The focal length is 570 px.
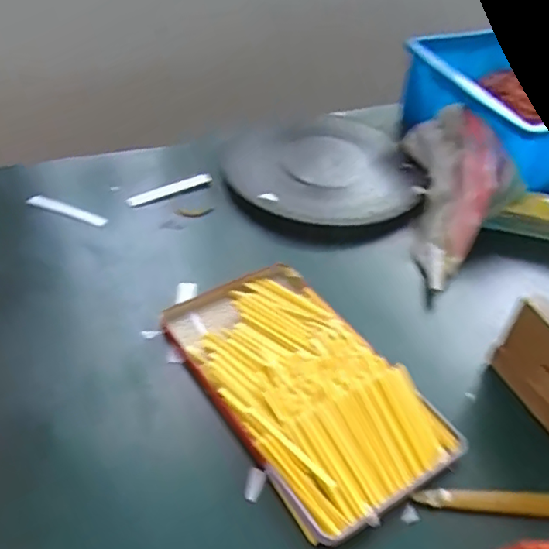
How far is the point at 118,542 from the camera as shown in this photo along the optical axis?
0.316 m

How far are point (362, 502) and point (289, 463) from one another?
0.155 ft

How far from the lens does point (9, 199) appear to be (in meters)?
0.525

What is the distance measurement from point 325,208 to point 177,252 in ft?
0.464

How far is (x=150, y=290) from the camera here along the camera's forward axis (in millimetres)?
448

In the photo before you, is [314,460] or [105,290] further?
[105,290]

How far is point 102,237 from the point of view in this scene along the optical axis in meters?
0.487

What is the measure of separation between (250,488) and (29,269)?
257 millimetres

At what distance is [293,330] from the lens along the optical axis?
0.411 m

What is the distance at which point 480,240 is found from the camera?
20.68 inches

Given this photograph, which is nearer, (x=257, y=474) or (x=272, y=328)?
(x=257, y=474)

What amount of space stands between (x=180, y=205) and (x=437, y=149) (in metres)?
0.253

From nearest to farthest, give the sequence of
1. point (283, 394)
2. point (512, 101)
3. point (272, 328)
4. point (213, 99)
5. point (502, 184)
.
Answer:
point (283, 394)
point (272, 328)
point (502, 184)
point (512, 101)
point (213, 99)

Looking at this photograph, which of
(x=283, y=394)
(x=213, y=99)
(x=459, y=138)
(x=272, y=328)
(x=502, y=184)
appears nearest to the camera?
(x=283, y=394)

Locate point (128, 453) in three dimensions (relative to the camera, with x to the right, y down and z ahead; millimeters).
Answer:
(-92, 113, 346)

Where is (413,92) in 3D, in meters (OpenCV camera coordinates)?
(0.149, -0.195, 0.633)

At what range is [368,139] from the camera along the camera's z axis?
0.625m

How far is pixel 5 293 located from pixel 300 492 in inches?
10.81

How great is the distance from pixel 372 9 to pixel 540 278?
710 millimetres

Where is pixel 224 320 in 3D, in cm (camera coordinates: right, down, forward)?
(-3.7, 3.5, 41.7)

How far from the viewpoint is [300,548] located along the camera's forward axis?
31.2 cm

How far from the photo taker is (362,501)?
32.0cm

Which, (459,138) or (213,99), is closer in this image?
(459,138)
